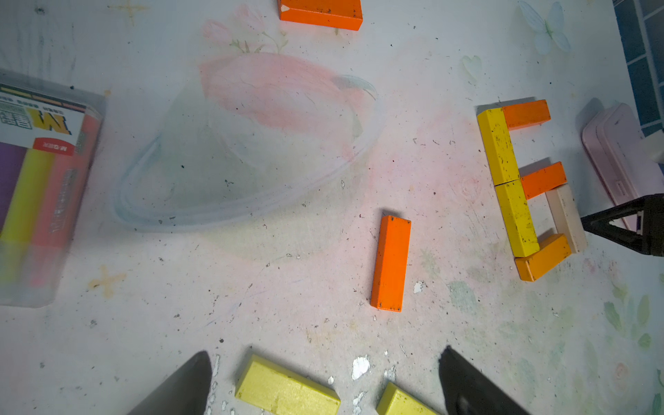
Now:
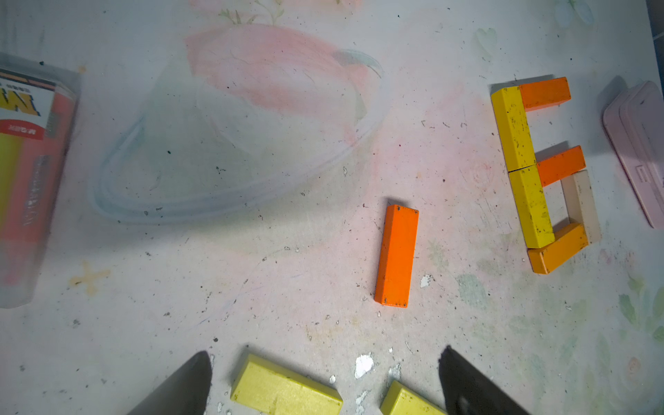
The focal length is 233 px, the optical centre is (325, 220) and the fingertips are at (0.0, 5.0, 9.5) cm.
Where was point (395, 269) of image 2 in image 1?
[389, 276]
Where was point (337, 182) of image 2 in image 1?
[335, 194]
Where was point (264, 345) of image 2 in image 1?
[266, 346]
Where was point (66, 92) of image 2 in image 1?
[94, 114]
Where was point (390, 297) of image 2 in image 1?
[385, 301]
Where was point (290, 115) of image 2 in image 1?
[292, 134]
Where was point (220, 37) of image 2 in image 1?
[231, 64]
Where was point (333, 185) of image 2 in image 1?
[332, 197]
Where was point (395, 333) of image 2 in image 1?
[390, 337]
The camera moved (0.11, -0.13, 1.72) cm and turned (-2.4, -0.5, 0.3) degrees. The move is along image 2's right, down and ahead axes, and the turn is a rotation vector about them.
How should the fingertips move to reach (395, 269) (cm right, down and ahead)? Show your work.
Match in image 1: (389, 276)
Lens distortion: small
Without the rotation = (389, 276) rotated by (2.4, 0.5, -0.3) degrees = (391, 266)
Parallax in x = 391 - 395 = -4 px, too small to triangulate
Depth by eye ~ 21.8 cm
Right of the camera ~ 6.6 cm
Down from the camera ~ 4.3 cm
Offset = (right, down, depth) - fingertips = (6.6, 4.3, 21.8) - (0.0, 5.0, 9.5) = (6.6, -0.7, 12.3) cm
Between the fingers? no
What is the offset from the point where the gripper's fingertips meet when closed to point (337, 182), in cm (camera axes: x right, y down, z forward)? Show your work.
Match in image 1: (335, 194)
Lens distortion: small
Without the rotation = (335, 194) rotated by (2.4, 0.5, -0.3) degrees = (337, 184)
Parallax in y = 184 - 182 = 2 px, too small to triangulate
Depth by eye ~ 22.0 cm
Right of the camera ~ 1.1 cm
Down from the camera ~ -3.3 cm
Offset = (right, down, depth) - fingertips = (1.1, -3.3, 22.0) - (0.0, 5.0, 9.5) = (1.1, -8.3, 12.5) cm
Between the fingers? no
